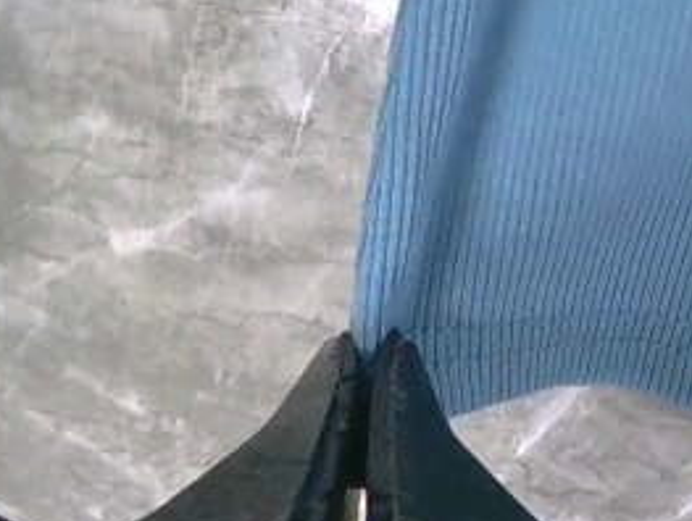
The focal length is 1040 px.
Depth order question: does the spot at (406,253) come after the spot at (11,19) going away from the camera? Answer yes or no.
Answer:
No.
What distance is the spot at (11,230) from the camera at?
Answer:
21.9cm.
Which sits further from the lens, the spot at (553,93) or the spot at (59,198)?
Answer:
The spot at (59,198).
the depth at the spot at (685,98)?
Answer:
14.7cm.
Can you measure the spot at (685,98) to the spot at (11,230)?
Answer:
14.0cm.
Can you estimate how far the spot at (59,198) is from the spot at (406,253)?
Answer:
8.5cm.
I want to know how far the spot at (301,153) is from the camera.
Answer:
18.2cm.
